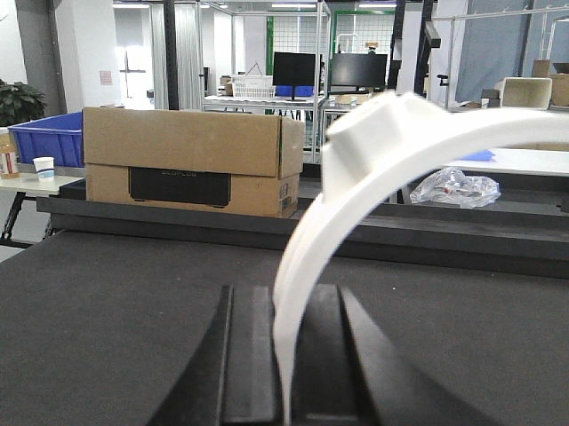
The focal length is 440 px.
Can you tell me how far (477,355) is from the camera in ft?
2.05

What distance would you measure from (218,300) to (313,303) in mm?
680

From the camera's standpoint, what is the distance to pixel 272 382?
7.8cm

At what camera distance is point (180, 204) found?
100.4 centimetres

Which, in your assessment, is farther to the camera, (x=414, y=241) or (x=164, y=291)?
(x=414, y=241)

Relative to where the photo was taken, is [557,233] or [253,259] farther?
[557,233]

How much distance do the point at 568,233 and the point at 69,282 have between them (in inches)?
42.77

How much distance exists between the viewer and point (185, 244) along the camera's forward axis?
99.0cm

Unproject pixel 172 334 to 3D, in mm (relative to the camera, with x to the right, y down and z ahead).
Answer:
(-166, 204, 662)

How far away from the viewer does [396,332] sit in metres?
0.68

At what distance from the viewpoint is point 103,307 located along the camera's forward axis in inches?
28.79

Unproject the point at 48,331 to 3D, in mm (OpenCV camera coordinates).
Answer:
(-354, 201, 667)

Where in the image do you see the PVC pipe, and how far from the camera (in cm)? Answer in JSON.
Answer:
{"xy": [382, 133], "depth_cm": 9.1}

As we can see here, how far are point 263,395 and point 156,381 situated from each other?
1.813 feet

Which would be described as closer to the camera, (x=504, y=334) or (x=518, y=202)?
(x=504, y=334)

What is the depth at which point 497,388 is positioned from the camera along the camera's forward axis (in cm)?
56.5

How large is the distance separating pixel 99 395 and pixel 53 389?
61mm

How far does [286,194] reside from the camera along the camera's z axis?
1025 millimetres
